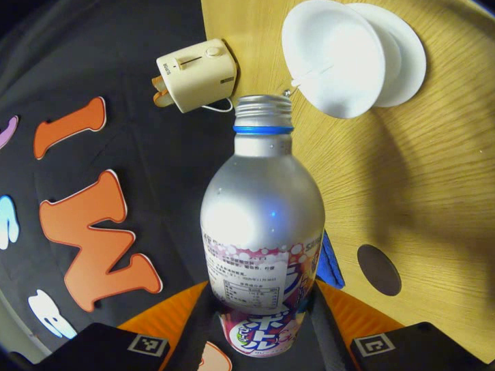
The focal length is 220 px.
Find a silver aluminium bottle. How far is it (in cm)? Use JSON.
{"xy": [262, 211], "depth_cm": 8.2}
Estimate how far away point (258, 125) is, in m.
0.085
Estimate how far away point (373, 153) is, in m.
0.169
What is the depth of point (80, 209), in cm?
41.3
